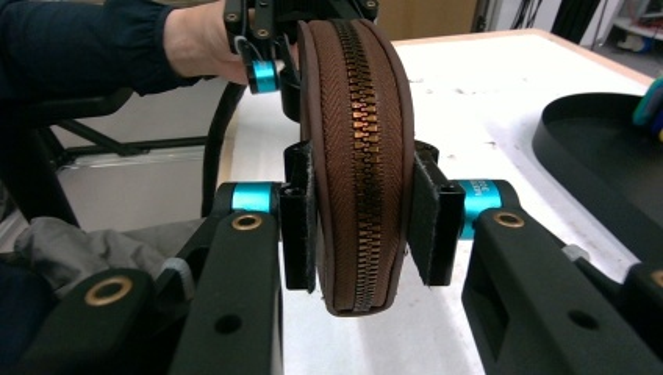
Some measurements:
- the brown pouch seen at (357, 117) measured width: 2.8 cm
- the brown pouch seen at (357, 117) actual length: 10.0 cm
